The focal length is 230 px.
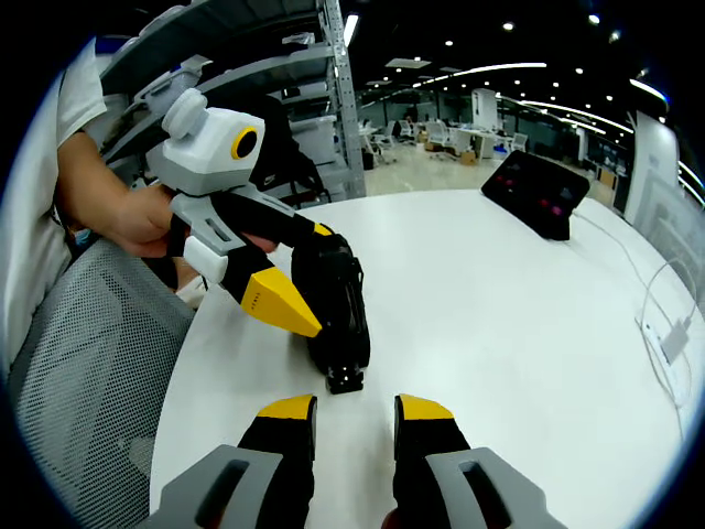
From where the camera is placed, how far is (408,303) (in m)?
0.224

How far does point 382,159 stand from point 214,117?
13.465 ft

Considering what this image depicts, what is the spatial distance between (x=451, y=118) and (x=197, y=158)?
615.9 cm

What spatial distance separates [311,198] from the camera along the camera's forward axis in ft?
2.889

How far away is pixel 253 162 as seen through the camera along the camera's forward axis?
0.159 metres

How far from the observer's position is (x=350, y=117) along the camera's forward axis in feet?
2.300

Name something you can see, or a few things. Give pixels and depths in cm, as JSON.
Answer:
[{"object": "end hook", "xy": [344, 380], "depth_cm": 15.6}]

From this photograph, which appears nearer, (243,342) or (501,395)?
(501,395)

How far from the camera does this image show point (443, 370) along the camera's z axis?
0.164 meters

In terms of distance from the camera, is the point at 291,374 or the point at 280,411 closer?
the point at 280,411

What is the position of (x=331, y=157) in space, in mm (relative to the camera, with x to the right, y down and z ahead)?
(-118, -603, 1017)

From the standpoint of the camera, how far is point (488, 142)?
121.61 inches

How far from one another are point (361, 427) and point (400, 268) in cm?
18.0

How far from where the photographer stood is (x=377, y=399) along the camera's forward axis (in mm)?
154

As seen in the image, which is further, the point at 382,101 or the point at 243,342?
the point at 382,101

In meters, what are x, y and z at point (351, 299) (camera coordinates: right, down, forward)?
(-0.002, 0.012, 0.155)

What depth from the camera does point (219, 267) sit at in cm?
11.6

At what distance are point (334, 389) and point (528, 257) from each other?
0.968 ft
